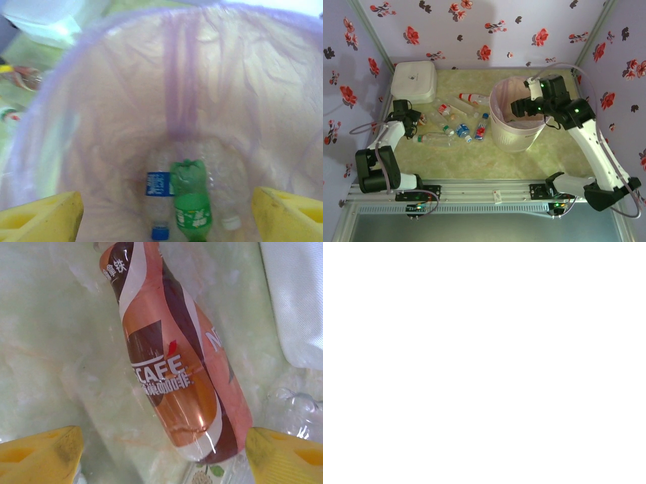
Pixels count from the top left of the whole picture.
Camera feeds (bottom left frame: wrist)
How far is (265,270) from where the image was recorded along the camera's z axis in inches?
7.26

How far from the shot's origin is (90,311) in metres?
0.131

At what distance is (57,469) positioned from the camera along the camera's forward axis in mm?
74

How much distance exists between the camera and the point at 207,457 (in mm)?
116

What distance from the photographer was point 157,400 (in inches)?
4.51

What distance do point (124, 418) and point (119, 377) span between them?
3.3cm

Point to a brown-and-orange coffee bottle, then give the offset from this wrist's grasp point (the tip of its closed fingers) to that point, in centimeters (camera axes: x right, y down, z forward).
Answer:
[171,368], offset (0.4, -2.7, 0.9)

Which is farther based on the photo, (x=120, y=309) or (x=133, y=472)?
(x=133, y=472)

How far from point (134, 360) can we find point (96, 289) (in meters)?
0.057

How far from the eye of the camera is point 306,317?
0.174 m

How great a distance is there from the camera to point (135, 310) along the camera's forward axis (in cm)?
10.6

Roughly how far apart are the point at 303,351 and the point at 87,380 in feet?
0.662

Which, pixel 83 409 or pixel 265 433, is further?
pixel 83 409

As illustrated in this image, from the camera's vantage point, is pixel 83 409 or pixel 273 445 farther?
pixel 83 409

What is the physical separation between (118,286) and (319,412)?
0.205m

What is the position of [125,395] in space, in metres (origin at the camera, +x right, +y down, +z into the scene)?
(-0.027, 0.025, 0.150)

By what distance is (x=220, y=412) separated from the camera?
0.358ft

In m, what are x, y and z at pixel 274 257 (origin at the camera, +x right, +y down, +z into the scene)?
(0.099, -0.092, 0.171)
